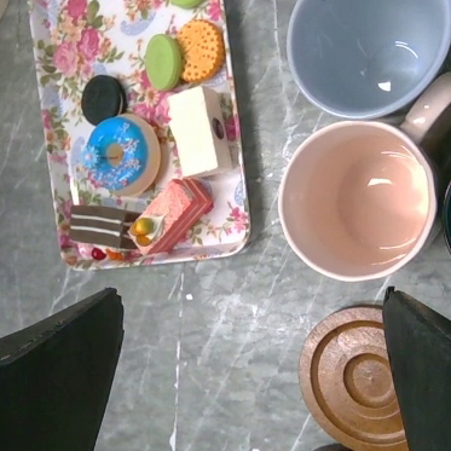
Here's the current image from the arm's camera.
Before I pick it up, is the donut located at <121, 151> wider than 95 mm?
Nope.
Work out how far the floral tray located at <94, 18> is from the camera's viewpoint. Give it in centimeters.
44
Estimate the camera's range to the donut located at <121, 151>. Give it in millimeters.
394
